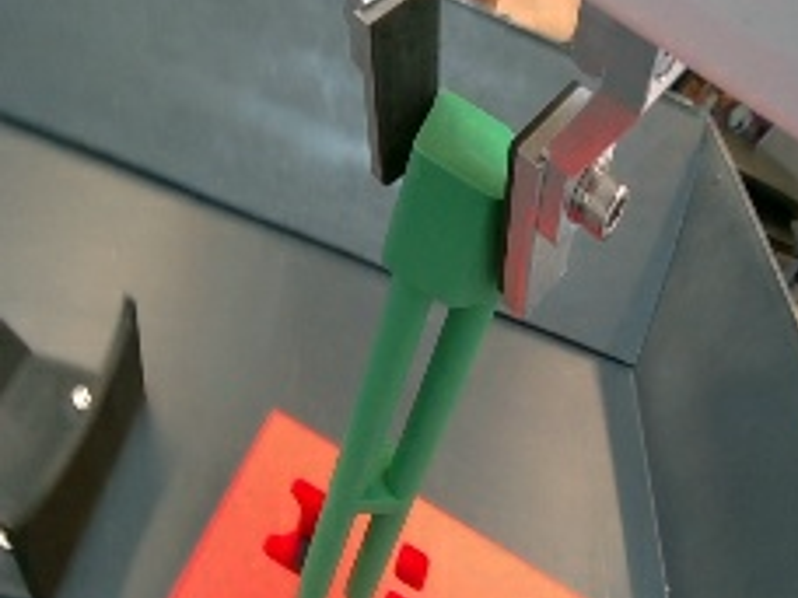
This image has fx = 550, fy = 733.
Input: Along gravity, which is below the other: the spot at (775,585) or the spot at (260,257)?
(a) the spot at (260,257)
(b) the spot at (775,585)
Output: (a) the spot at (260,257)
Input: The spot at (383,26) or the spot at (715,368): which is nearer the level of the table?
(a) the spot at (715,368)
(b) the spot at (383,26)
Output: (a) the spot at (715,368)
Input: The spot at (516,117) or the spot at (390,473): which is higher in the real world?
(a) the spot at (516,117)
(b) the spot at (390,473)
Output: (b) the spot at (390,473)
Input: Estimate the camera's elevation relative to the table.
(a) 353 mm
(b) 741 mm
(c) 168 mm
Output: (a) 353 mm
